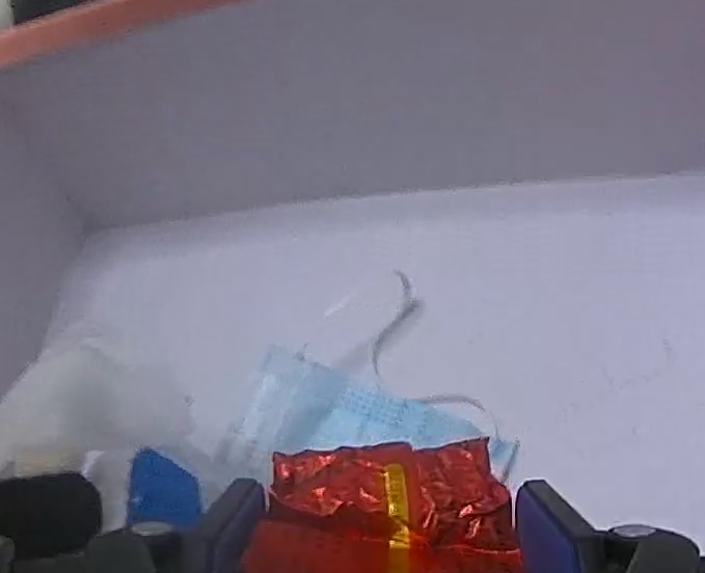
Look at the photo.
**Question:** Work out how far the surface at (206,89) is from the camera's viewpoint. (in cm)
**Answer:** 28.4 centimetres

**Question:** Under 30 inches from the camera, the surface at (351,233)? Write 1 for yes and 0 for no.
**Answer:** 1

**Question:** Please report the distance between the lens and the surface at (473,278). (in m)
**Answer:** 0.287 metres

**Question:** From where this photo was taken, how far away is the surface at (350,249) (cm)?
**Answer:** 31.2 centimetres

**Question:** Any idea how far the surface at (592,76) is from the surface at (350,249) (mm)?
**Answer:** 118 millimetres

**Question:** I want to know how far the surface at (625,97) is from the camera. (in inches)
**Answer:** 10.2 inches

